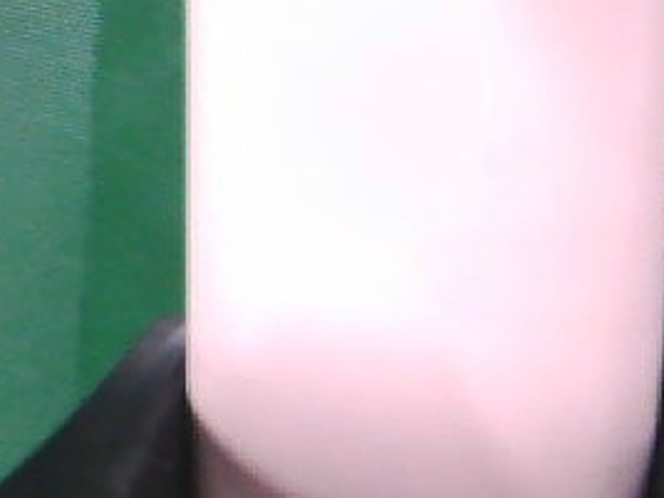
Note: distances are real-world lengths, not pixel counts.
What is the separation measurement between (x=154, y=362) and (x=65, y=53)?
0.14m

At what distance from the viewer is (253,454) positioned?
0.11 meters

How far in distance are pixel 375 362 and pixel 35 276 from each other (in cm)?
16.7

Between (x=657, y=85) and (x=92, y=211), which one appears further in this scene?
(x=92, y=211)

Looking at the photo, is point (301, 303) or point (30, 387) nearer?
point (301, 303)

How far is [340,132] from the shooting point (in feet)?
0.32

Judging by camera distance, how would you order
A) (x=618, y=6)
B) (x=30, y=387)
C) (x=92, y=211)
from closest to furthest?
1. (x=618, y=6)
2. (x=92, y=211)
3. (x=30, y=387)

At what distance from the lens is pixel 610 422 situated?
104 mm

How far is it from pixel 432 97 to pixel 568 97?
11 mm

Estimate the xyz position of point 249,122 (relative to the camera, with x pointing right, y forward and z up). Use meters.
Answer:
(-0.007, 0.100, 0.010)

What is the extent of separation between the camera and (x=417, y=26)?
0.09 metres

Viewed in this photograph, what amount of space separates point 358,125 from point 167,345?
0.03m

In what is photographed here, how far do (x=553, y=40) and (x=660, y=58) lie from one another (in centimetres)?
1.0

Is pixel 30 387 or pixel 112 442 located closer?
pixel 112 442

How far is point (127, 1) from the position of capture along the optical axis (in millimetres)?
226

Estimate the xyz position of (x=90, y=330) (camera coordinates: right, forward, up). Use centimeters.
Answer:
(-4.9, 25.9, -1.6)

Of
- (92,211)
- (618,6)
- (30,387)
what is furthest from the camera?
(30,387)

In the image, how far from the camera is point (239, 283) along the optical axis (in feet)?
0.34

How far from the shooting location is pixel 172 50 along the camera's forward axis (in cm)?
22.4

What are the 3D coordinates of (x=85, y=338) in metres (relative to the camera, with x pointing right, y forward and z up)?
(-0.050, 0.260, -0.018)

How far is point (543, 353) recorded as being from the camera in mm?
102

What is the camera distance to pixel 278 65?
97mm

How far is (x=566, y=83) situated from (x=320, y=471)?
1.52 inches
